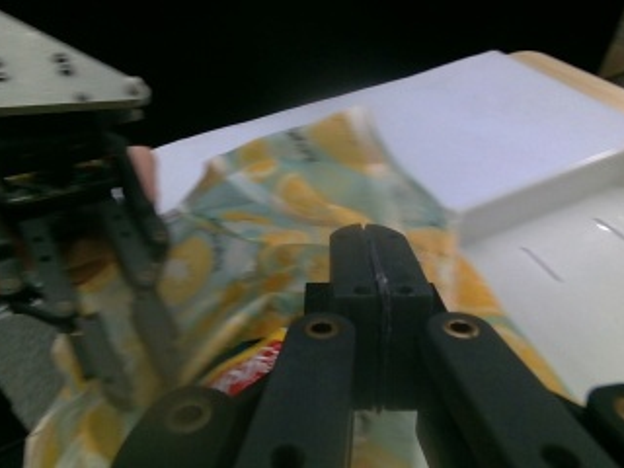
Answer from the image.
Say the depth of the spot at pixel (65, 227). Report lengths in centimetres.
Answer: approximately 19.8 centimetres
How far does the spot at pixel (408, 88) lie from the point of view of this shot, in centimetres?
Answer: approximately 49.3 centimetres
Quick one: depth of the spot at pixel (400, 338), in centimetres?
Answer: approximately 7.9 centimetres
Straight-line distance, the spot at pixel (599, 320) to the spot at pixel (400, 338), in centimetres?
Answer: approximately 22.6 centimetres
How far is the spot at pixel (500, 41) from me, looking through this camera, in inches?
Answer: approximately 38.9 inches
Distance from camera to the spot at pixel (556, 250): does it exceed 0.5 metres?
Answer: no
